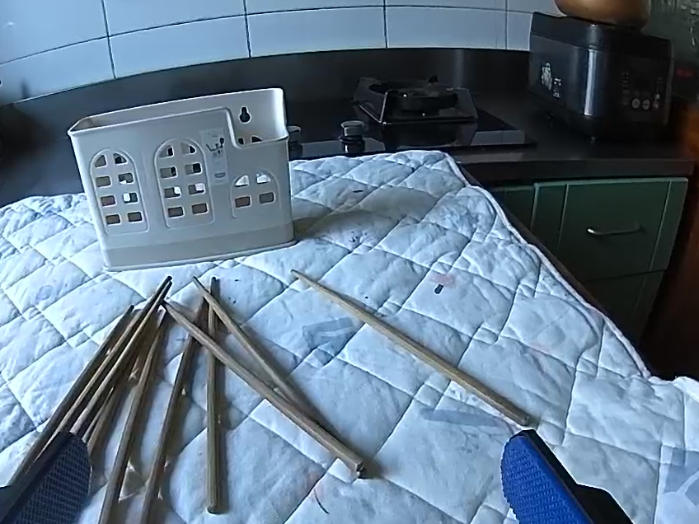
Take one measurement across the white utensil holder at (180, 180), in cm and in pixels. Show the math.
Real span ≈ 18.6 cm
Edges: (88, 197), (288, 166)
Span in pixels = √((288 - 88)² + (197 - 166)²) = 202 px
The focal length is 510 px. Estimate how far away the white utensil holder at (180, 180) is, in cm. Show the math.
Distance from the camera = focal length · real span / span in pixels = 510 · 18.6 / 202 = 47.0 cm
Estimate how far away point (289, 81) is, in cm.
111.9
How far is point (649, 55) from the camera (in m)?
0.687
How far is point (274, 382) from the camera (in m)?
0.330
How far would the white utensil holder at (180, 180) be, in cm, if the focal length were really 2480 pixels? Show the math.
Distance from the camera = focal length · real span / span in pixels = 2480 · 18.6 / 202 = 228.4 cm
